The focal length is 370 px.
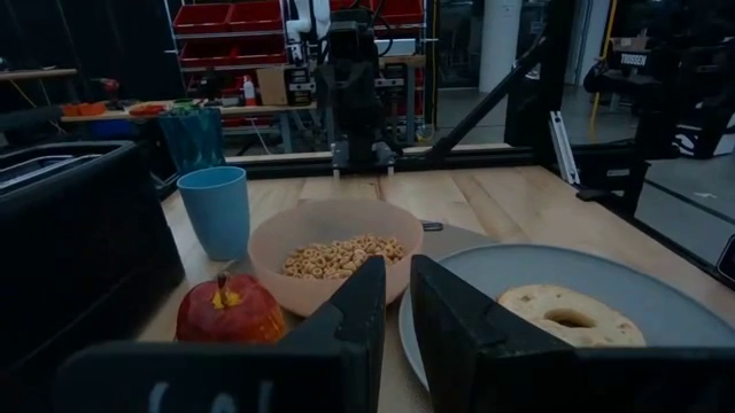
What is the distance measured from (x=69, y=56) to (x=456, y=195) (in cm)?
428.4

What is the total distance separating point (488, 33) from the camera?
215.75 inches

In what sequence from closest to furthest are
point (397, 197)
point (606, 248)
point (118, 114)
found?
point (606, 248), point (397, 197), point (118, 114)

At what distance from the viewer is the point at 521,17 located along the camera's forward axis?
215.42 inches

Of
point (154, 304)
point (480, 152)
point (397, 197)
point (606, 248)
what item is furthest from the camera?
point (480, 152)

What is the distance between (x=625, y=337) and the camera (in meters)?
0.291

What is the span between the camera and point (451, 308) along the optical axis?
72 millimetres

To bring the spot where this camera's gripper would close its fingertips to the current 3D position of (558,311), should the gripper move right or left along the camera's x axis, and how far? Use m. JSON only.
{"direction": "right", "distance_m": 0.153}

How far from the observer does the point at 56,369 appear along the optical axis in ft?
0.870

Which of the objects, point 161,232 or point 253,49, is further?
point 253,49

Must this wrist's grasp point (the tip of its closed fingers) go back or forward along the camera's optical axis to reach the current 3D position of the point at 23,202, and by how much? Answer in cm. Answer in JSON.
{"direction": "forward", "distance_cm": 14.1}

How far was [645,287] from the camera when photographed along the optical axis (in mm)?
351

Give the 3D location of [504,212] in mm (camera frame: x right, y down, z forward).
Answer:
(203, 4, 561)

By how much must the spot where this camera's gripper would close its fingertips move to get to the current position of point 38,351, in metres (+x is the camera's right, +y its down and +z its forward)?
(-0.239, 0.079, 0.144)

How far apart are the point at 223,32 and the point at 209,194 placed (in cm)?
432.6

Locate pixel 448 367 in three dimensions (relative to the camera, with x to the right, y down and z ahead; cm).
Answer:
(1.6, 3.2, 7.4)

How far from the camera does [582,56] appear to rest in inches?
219.75

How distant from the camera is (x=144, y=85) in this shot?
377.5 centimetres

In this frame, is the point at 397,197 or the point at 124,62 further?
the point at 124,62

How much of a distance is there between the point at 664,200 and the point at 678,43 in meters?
2.564

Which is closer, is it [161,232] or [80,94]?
[161,232]

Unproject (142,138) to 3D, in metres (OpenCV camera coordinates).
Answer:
(-1.704, -0.542, 2.768)

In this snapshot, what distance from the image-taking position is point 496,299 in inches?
13.87

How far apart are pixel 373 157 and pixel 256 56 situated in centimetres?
391.5

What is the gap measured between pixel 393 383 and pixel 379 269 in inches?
8.75

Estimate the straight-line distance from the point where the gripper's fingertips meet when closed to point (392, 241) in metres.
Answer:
0.301

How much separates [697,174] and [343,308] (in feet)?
13.358
